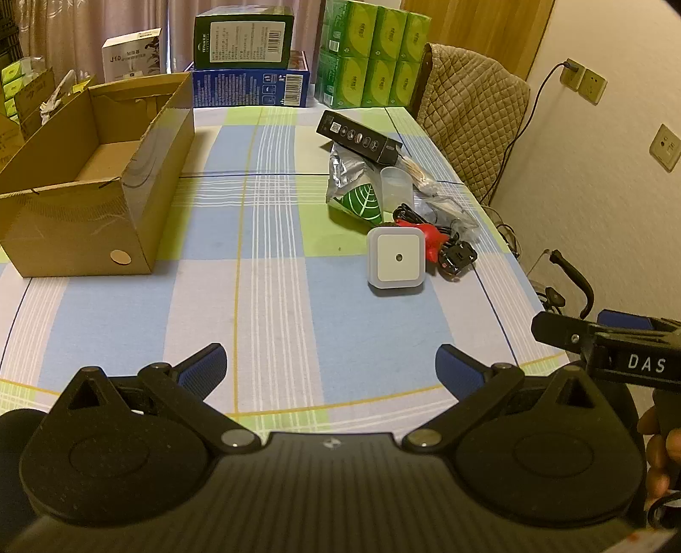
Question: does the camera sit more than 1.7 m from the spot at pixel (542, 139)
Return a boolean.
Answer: False

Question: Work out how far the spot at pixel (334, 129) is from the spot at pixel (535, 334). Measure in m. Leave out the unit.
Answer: 0.446

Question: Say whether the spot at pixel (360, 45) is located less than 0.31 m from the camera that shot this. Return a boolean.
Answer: False

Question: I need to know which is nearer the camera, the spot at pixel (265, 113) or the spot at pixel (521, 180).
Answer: spot at pixel (265, 113)

